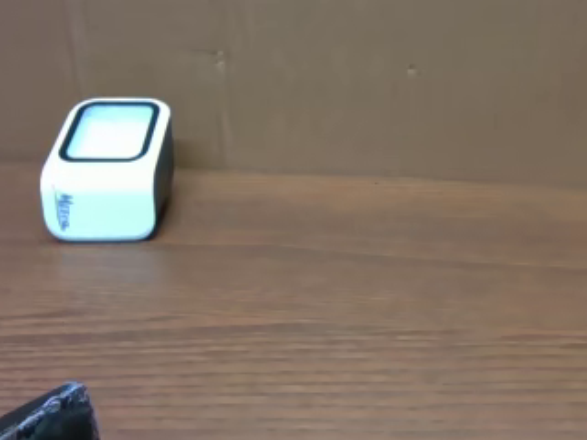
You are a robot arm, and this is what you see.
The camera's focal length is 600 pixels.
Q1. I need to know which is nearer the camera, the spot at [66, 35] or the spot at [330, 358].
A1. The spot at [330, 358].

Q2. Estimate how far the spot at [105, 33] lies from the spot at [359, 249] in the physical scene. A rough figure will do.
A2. 34 centimetres.

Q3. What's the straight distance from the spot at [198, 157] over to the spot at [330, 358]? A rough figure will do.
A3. 34 centimetres.

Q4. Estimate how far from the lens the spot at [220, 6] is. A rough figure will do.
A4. 58 centimetres.

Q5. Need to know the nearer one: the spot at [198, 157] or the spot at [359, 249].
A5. The spot at [359, 249].

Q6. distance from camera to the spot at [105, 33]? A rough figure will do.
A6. 61 centimetres.

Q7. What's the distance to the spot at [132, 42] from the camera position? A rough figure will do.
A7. 61 centimetres.

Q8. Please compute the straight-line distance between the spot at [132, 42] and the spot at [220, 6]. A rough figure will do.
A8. 10 centimetres.

